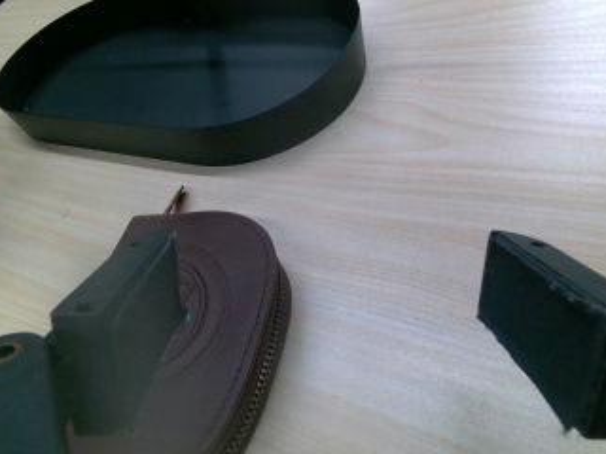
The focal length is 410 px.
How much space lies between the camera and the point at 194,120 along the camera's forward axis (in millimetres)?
263

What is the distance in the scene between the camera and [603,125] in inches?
7.39

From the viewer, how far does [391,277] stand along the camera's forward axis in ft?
0.558

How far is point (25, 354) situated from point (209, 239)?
0.372ft

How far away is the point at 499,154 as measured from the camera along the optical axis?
193 millimetres

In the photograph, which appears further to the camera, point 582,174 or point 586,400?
point 582,174

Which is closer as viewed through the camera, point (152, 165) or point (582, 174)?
point (582, 174)

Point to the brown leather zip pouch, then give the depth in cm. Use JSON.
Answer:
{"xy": [224, 313], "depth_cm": 15.0}

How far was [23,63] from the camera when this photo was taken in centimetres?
33.7

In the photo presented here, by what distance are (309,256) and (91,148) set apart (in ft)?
0.607

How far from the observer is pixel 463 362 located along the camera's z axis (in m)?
0.145

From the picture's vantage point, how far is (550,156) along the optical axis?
7.30 inches

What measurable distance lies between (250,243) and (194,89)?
6.50 inches

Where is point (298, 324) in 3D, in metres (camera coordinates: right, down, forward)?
(-0.002, 0.040, 0.168)

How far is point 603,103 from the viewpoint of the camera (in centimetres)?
19.5

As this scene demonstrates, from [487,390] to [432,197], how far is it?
3.32 inches

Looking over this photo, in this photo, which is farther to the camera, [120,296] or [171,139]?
[171,139]

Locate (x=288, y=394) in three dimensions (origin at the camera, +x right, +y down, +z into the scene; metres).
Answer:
(-0.005, 0.063, 0.153)
